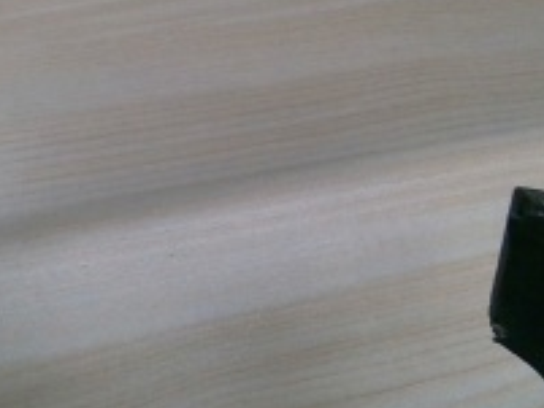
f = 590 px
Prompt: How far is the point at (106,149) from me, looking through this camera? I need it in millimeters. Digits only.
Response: 141

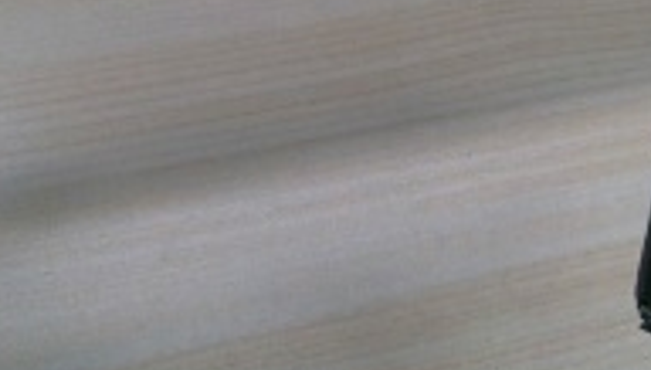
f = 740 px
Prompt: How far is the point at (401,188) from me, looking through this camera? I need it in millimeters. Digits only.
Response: 144

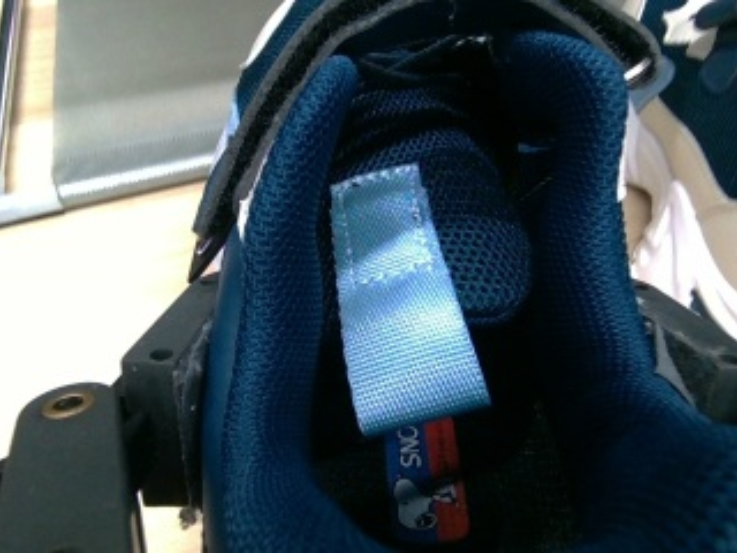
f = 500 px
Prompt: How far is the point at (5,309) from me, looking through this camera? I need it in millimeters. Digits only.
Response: 193

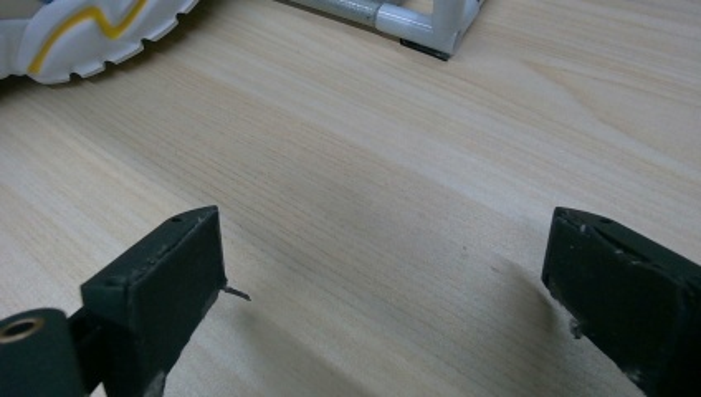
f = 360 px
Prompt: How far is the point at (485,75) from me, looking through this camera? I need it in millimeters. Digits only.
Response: 144

